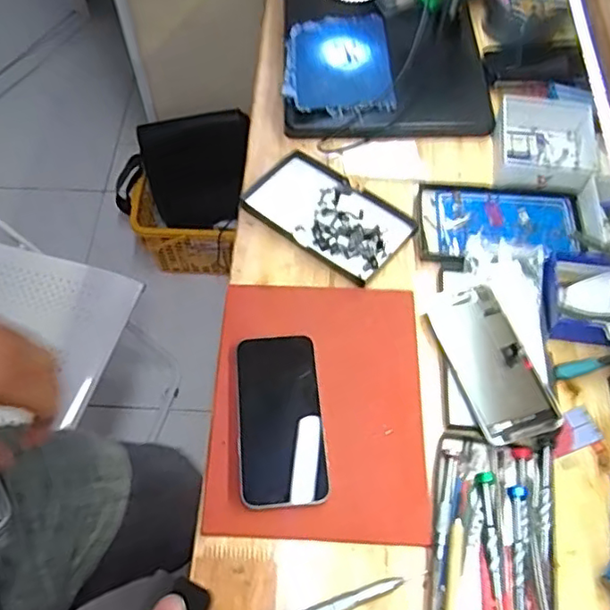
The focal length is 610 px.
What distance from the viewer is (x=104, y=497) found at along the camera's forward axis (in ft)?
1.929

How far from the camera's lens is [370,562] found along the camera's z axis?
1.688ft

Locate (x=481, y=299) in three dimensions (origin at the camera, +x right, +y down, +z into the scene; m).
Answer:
(0.179, -0.006, 0.626)

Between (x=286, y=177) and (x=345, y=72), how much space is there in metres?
0.180

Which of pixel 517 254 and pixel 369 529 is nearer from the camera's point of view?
pixel 369 529

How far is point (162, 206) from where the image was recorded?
1.353m

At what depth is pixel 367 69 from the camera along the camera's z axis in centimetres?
78.8

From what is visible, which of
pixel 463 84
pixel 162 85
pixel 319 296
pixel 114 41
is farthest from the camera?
pixel 114 41

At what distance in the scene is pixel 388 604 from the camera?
1.640ft

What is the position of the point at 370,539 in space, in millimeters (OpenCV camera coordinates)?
(55, 200, 524)

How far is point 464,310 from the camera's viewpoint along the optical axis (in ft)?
2.041

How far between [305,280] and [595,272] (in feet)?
0.978

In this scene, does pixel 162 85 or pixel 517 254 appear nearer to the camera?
pixel 517 254

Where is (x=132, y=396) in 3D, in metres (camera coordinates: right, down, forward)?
(-0.385, 0.205, 1.352)

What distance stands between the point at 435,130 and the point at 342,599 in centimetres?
52.8

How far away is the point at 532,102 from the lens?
0.758m

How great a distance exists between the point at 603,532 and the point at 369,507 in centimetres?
19.9

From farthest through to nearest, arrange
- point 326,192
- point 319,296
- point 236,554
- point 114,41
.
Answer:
point 114,41
point 326,192
point 319,296
point 236,554

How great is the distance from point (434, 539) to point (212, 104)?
1101 mm

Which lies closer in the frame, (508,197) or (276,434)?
(276,434)

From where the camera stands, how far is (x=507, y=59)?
2.752 feet

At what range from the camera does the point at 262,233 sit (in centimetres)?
67.8

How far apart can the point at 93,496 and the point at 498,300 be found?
1.464ft
